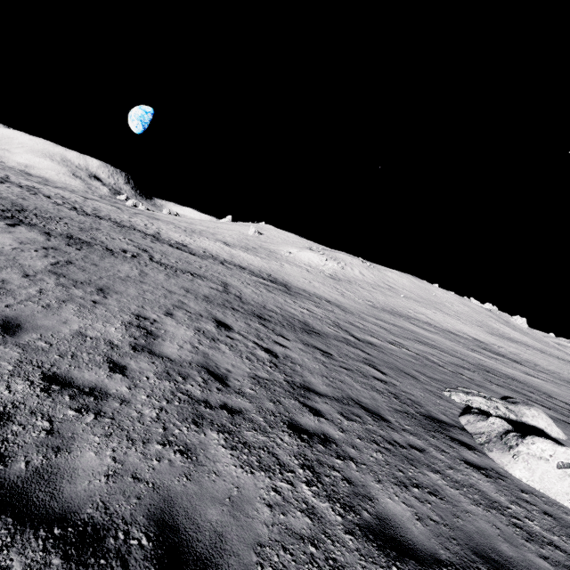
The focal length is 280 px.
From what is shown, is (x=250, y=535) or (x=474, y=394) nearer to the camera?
(x=250, y=535)

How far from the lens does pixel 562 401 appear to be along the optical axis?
1872 cm

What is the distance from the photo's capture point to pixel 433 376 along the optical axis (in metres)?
13.4

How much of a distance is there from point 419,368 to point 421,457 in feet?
30.3

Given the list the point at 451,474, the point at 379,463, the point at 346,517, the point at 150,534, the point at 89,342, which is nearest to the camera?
the point at 150,534

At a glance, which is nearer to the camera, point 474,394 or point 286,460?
point 286,460

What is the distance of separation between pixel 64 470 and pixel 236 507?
1919 mm

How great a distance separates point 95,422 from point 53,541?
1.66 m

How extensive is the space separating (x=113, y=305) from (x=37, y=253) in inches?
223

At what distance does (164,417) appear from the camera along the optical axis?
4477 mm

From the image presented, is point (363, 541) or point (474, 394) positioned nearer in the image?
point (363, 541)

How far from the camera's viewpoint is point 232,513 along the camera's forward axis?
3.20 meters

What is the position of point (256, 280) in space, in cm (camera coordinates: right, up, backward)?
(-267, 45, -2625)

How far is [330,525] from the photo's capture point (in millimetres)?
3469

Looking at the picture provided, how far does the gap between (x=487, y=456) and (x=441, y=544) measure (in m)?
4.35

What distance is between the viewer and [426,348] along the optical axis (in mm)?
20891

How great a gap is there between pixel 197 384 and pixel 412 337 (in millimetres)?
22779

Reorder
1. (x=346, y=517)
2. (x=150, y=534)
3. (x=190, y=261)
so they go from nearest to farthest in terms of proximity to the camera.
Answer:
(x=150, y=534) < (x=346, y=517) < (x=190, y=261)

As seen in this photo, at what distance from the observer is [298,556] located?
2.94m

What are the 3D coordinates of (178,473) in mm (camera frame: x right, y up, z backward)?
(-1314, -2325, -3518)

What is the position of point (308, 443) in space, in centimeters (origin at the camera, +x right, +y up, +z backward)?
(41, -279, -500)

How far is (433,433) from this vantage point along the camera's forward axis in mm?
7246

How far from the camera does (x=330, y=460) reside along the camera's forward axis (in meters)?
4.73
